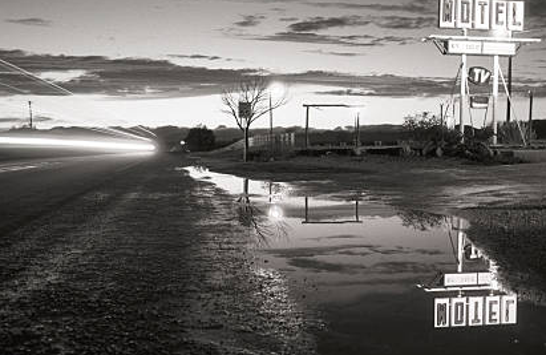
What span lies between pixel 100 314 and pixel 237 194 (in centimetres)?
1223

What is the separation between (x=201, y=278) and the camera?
6736 mm

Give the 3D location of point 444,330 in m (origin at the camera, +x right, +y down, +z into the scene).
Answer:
(1.34, 1.19, 4.78)

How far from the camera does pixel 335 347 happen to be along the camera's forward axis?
4.40m

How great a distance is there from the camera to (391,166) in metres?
28.8

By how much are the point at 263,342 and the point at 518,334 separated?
1935 mm

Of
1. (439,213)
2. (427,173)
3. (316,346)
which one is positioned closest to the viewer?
(316,346)

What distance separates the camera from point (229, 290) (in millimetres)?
6204

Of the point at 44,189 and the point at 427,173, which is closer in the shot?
the point at 44,189

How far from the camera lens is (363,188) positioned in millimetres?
18486

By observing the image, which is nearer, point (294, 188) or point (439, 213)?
point (439, 213)

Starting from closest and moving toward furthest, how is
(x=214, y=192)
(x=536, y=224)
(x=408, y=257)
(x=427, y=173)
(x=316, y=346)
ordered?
1. (x=316, y=346)
2. (x=408, y=257)
3. (x=536, y=224)
4. (x=214, y=192)
5. (x=427, y=173)

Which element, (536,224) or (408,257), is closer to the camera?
(408,257)

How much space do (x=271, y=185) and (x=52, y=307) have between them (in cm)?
1538

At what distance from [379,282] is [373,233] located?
3.48 meters

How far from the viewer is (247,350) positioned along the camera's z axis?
14.3 ft

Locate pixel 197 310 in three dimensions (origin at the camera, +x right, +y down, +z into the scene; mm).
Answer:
(-677, 1187, 5440)

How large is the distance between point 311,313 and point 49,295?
2.63 m

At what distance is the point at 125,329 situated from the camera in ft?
16.0

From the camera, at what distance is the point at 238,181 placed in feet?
76.5

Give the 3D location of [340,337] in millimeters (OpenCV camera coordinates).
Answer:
(516, 1214, 4648)

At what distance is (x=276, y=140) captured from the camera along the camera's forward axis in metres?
47.6

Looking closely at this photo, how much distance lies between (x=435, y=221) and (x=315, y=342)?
7.14m
